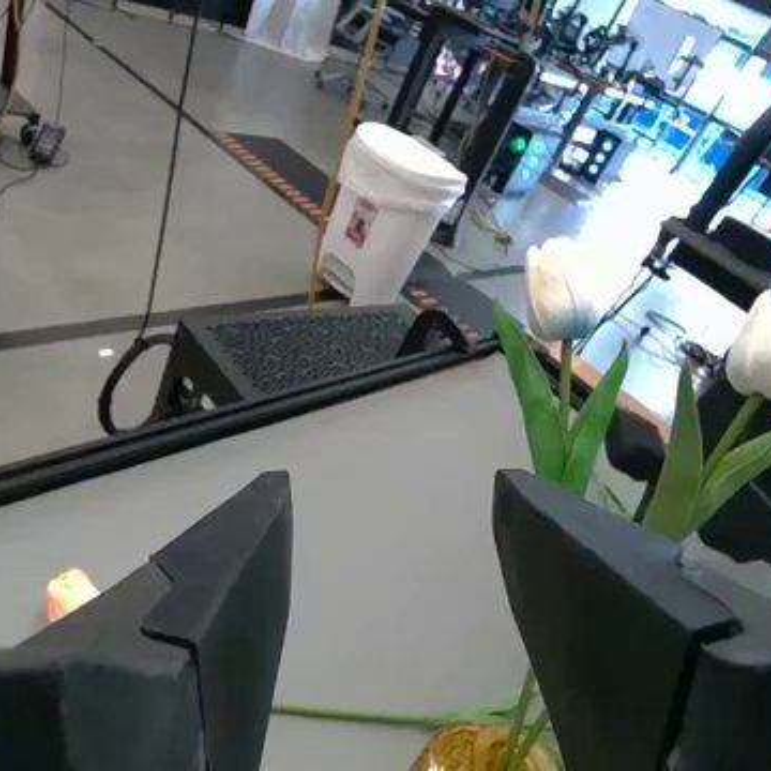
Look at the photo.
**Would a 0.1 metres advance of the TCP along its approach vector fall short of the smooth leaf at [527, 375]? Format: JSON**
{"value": true}

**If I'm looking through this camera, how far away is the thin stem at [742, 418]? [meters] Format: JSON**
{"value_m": 0.286}

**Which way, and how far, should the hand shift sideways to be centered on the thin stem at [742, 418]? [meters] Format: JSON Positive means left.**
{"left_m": -0.161}

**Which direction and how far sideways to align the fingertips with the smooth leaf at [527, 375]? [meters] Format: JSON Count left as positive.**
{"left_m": -0.078}

